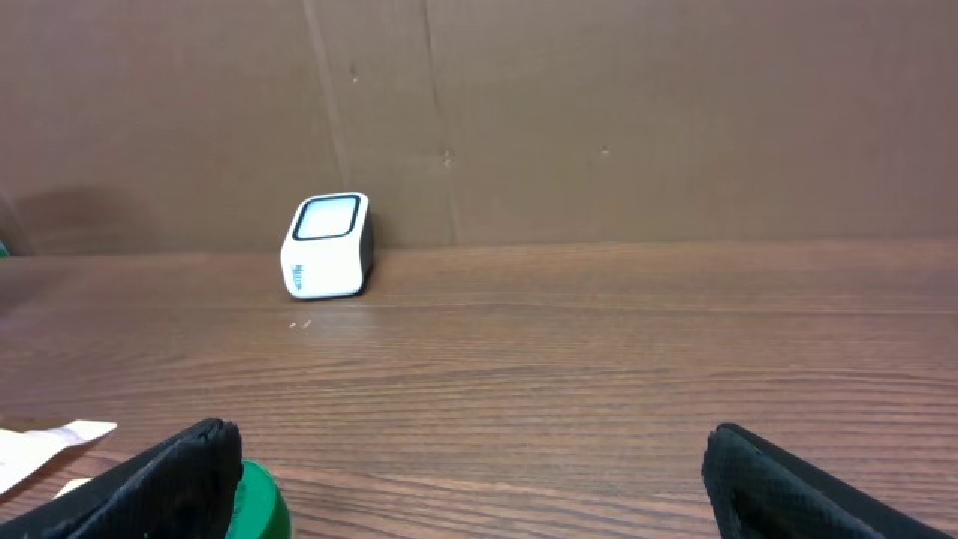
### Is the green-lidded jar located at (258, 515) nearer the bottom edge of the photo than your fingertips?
Yes.

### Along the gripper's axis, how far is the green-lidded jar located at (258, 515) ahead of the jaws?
Along where the gripper points, the separation between its tips and the green-lidded jar located at (258, 515) is 6.9 cm.

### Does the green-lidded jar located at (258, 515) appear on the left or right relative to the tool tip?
Relative to the gripper, the green-lidded jar located at (258, 515) is on the left.

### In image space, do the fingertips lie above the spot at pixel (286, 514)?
Yes.

